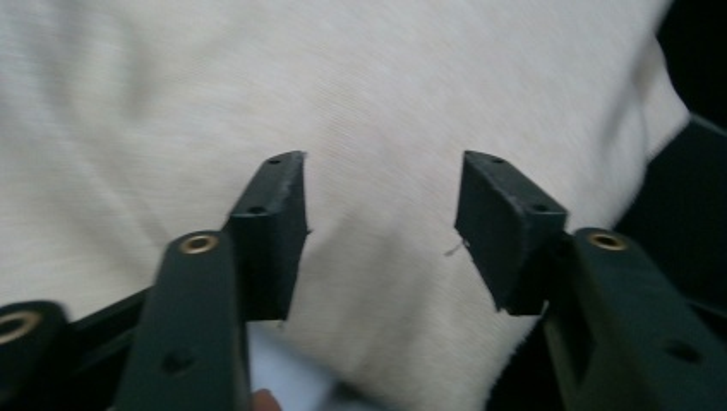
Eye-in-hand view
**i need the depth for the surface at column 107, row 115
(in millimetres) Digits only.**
139

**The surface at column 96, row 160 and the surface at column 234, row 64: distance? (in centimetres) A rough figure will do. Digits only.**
6

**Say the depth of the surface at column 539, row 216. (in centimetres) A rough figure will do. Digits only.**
7

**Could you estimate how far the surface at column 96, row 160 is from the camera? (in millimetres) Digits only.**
129

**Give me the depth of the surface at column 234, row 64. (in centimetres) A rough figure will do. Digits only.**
15

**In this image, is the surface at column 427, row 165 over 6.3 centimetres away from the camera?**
Yes.

